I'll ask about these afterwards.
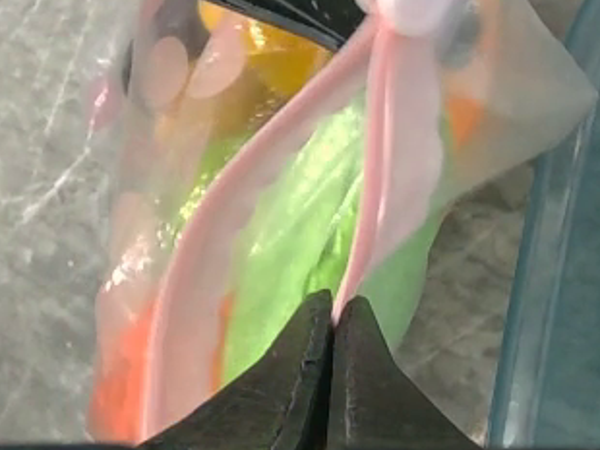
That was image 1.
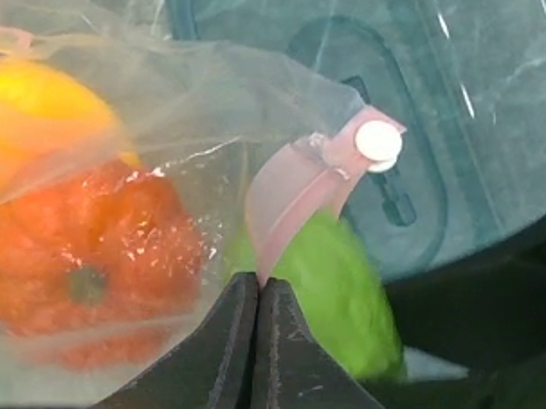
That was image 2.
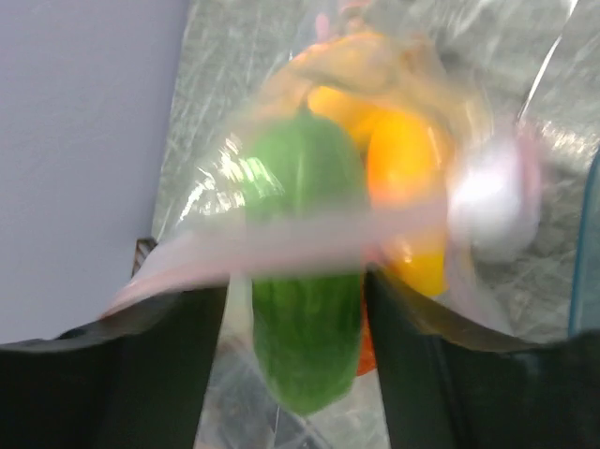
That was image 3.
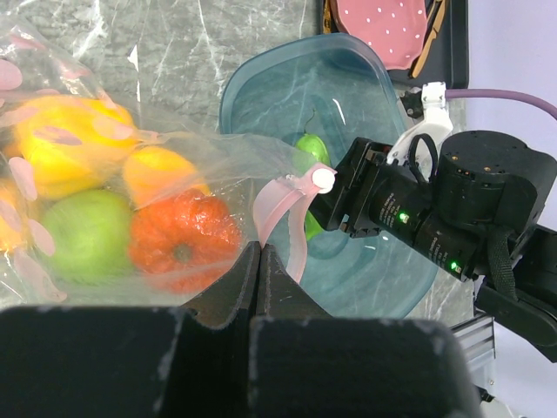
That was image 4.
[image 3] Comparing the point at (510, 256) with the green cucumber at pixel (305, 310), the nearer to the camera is the green cucumber at pixel (305, 310).
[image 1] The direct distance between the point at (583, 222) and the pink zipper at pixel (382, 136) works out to twenty centimetres.
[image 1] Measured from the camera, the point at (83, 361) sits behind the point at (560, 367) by thirteen centimetres.
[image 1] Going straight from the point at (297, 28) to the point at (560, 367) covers nineteen centimetres.
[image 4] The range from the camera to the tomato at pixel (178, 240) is twenty-five centimetres.
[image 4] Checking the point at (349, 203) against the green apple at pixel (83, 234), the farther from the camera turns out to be the point at (349, 203).
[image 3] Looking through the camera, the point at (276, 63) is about forty-one centimetres away.
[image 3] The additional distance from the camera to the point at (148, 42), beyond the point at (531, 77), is thirty-three centimetres.
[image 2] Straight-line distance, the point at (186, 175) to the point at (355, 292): eight centimetres.
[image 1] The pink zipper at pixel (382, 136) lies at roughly twelve centimetres from the camera.
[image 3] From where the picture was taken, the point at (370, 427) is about thirty-three centimetres away.
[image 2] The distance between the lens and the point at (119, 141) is twenty-seven centimetres.
